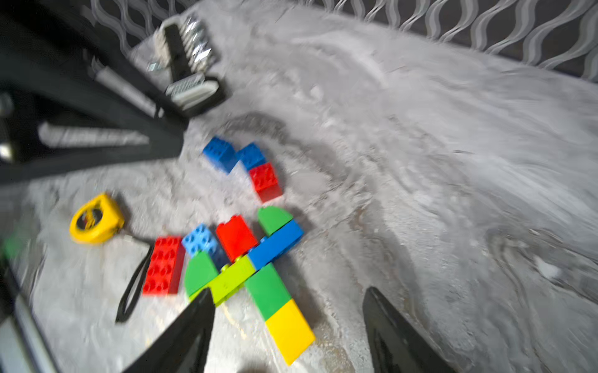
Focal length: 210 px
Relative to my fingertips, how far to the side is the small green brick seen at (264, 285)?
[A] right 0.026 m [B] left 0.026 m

B

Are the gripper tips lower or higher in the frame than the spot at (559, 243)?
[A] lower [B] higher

A

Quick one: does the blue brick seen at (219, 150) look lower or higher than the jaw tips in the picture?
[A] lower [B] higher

B

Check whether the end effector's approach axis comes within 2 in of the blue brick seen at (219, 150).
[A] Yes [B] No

B

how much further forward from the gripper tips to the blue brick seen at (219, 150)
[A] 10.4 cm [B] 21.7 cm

B

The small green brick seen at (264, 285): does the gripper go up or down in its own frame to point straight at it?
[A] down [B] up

A

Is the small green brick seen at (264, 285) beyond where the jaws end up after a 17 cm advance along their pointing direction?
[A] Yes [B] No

B

